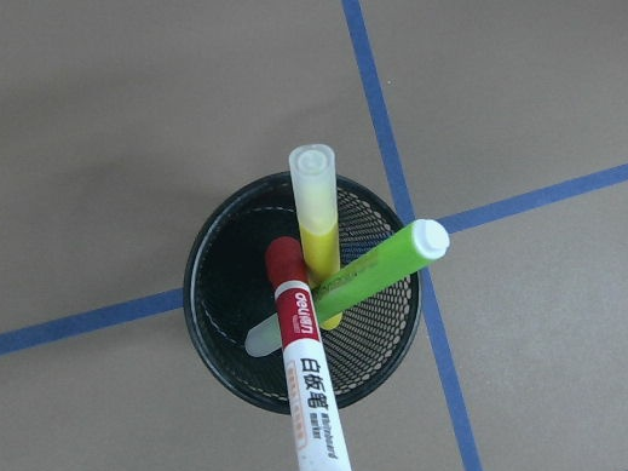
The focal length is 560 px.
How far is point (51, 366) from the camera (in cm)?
27.7
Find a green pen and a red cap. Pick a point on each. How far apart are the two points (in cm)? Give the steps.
Green pen: pixel (419, 243), depth ≈ 17.7 cm
Red cap: pixel (284, 262), depth ≈ 23.0 cm
Difference across the image ≈ 4.5 cm
Depth difference = 23.0 − 17.7 = 5.3 cm
Total distance = √(difference across the image² + depth difference²) = √(4.5² + 5.3²) = 7.0 cm
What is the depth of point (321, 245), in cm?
21.5
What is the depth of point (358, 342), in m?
0.248
